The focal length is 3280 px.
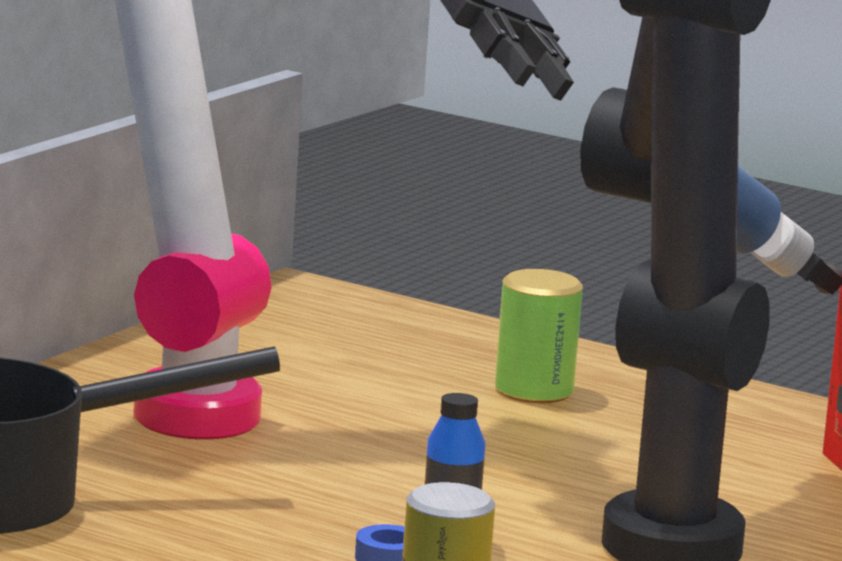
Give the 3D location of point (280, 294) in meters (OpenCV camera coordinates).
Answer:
(-0.142, 0.015, 3.305)

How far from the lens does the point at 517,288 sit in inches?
118.44

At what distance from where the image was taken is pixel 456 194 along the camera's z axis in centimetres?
722.3

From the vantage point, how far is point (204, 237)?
2.854m

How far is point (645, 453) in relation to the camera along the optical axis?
265.6 cm

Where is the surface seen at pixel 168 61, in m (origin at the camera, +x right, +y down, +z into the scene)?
(-0.217, -0.188, 2.824)

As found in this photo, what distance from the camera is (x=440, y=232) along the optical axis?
272.40 inches

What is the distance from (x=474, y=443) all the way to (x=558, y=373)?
0.385 metres

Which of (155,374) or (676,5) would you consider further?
(155,374)

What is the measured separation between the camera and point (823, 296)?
6.655 metres

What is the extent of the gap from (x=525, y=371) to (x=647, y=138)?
1.405ft

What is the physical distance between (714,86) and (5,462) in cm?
63.7

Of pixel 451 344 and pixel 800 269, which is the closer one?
pixel 800 269

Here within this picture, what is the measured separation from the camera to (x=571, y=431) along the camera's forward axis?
296.4 centimetres

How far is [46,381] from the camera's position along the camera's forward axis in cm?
274.5

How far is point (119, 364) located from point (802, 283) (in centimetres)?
382.6
